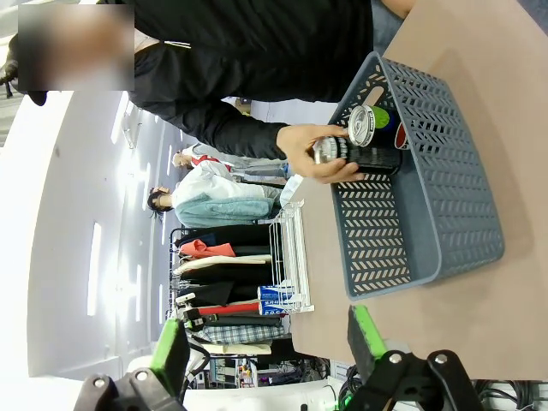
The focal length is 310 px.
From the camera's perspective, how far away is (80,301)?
2.673 meters

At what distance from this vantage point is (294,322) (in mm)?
1270

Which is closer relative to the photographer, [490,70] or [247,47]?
[490,70]

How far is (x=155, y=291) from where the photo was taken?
4.746 metres

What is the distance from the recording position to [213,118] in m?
0.678

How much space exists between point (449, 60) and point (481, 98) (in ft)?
0.325

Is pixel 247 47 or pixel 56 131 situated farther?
pixel 56 131

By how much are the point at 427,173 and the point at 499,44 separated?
222 mm

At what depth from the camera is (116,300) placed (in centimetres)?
344.8

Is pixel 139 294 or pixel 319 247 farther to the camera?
pixel 139 294

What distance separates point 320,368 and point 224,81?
10.991 ft

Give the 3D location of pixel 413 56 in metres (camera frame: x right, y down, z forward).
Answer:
(0.260, -0.290, 0.492)

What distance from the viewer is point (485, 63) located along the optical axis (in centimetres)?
32.2

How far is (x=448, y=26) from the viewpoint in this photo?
382 mm

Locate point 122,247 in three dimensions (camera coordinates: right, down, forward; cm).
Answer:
(-201.2, 46.7, 373.9)

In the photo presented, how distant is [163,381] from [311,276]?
3.327ft

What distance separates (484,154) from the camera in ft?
1.139
